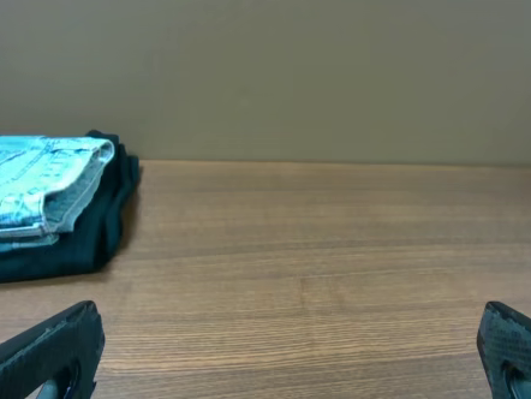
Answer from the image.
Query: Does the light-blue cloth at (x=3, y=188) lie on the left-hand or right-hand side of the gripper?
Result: Left
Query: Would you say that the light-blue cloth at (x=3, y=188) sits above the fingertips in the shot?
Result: Yes
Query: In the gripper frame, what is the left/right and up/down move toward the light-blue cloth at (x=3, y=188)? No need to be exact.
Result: Left by 11 inches, down by 4 inches
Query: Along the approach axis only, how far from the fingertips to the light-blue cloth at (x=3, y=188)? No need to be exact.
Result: 10 inches
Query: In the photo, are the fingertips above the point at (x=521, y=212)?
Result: No
